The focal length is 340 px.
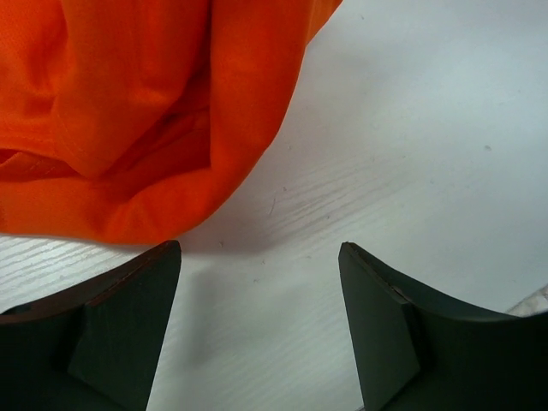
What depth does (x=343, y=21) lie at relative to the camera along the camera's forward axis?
0.244m

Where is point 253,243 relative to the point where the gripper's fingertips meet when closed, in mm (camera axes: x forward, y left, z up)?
(35, 4, -1)

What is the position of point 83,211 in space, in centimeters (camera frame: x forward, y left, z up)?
(16.1, 9.0, 0.0)

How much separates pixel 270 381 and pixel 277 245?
69 millimetres

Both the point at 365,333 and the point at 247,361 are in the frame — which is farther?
the point at 247,361

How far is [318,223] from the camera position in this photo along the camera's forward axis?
194mm

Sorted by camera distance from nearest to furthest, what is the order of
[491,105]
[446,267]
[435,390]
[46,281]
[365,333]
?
[435,390]
[365,333]
[46,281]
[446,267]
[491,105]

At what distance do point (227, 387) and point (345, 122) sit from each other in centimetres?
16.9

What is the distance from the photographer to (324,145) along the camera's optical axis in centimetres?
21.0

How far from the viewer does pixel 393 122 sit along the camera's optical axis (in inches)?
8.84

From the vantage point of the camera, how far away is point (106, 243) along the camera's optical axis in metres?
0.172

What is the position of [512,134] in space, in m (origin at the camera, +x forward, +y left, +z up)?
(0.240, -0.176, 0.056)

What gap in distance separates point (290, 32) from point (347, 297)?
97 millimetres

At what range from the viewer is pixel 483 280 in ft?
0.664

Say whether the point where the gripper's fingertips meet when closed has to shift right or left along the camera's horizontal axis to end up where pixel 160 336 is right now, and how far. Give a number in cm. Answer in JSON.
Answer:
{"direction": "left", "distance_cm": 3.6}

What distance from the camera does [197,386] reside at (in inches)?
6.29

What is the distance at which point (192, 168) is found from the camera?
0.556 ft

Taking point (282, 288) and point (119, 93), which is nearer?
point (119, 93)

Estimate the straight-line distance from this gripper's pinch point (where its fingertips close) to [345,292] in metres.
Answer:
0.042

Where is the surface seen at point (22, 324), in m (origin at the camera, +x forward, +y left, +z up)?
(0.057, 0.043, -0.020)

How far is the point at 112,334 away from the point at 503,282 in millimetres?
220

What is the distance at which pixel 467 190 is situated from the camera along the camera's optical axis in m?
0.219

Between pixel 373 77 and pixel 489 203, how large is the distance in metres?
0.115

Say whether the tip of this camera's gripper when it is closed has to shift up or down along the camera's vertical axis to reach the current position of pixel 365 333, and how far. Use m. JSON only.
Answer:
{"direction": "down", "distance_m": 0.023}

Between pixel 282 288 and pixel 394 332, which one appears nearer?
pixel 394 332

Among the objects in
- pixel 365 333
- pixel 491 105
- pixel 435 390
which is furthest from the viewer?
pixel 491 105

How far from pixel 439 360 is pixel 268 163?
154 millimetres
